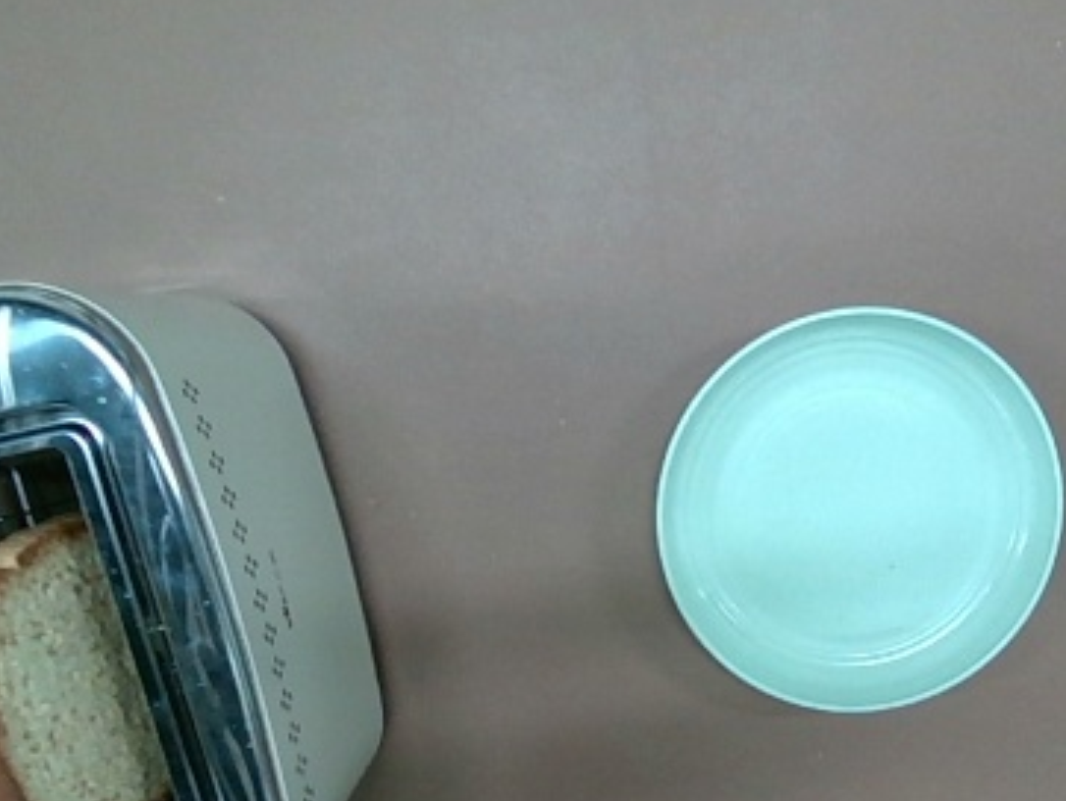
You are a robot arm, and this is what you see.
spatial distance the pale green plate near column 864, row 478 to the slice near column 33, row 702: 37.3 centimetres
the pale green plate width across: 19.9 centimetres
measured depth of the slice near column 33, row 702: 36.5 centimetres
